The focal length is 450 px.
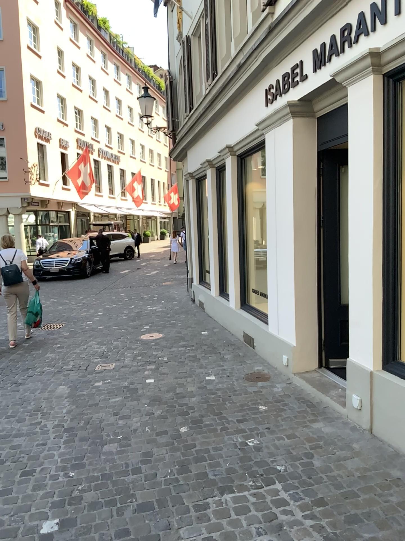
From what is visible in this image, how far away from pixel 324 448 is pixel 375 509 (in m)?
0.68

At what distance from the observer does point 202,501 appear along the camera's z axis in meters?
2.58

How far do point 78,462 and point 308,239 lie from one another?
9.21ft

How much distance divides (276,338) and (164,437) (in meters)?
1.90

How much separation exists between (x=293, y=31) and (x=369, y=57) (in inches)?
45.9

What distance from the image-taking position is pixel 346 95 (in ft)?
11.3

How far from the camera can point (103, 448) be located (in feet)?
10.8

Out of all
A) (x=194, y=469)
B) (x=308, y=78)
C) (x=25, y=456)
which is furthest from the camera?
(x=308, y=78)

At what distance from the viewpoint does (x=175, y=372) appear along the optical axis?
4.87 meters

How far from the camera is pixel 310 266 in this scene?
4418mm

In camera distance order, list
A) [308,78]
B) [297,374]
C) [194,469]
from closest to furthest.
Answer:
1. [194,469]
2. [308,78]
3. [297,374]

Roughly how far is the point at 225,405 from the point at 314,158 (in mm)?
2447

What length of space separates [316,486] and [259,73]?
13.3 ft

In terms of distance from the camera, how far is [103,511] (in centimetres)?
256

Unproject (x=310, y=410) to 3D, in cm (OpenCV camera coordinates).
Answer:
(88, 116, 371)

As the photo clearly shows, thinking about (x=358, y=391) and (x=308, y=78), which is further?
(x=308, y=78)

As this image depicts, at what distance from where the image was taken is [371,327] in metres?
3.19

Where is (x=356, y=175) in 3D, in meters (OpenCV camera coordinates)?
(1.10, -0.67, 3.24)

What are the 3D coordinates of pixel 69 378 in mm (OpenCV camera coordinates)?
(-1463, 1195, 4922)

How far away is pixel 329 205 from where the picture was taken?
448 centimetres

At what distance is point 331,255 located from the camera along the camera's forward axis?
4508 mm
